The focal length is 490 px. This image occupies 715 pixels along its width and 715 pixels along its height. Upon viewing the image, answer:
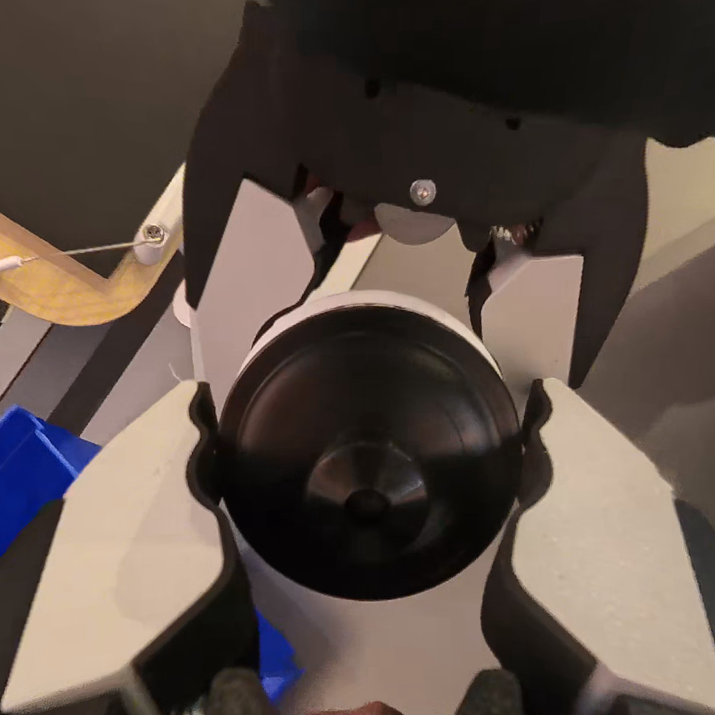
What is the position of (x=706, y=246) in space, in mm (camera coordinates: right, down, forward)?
(272, -80, 391)

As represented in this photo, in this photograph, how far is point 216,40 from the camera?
0.329 m

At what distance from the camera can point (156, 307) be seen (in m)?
0.519

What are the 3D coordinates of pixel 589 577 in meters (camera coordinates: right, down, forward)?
(0.034, 0.033, 0.067)

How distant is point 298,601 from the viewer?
1.216 feet

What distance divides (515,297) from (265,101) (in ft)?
0.244

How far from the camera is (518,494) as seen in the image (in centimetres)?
10.5

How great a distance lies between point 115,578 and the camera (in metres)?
0.069

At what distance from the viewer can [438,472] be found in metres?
0.097

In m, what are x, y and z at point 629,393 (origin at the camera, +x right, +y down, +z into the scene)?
(0.204, 0.032, 0.364)

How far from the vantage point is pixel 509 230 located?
0.141 meters

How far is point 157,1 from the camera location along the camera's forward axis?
0.317 metres

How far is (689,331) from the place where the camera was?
0.370 meters

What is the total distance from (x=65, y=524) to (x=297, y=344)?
51 millimetres

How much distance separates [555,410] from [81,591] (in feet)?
0.309
